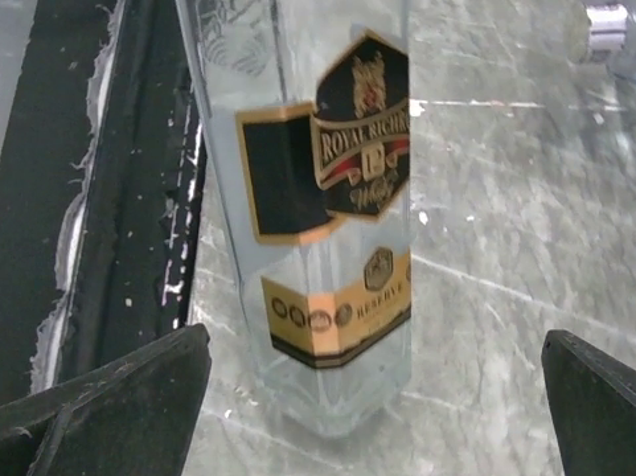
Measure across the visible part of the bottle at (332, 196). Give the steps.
Physical size ≈ 7.3 cm
Endpoints: (221, 198), (409, 195)
Size in pixels = √((409 − 221)² + (198 − 195)²) = 188 px
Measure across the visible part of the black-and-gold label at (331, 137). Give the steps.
Physical size ≈ 6.3 cm
Endpoints: (241, 153), (408, 125)
Size in pixels = √((408 − 241)² + (153 − 125)²) = 169 px
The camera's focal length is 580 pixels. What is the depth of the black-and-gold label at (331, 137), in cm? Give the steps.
Distance from the camera = focal length × physical size / size in pixels = 580 × 6.3 / 169 = 21.6 cm
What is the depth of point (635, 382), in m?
0.10
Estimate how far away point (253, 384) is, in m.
0.31
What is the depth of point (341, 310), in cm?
22.6
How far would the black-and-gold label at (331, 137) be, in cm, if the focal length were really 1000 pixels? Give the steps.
Distance from the camera = focal length × physical size / size in pixels = 1000 × 6.3 / 169 = 37.3 cm
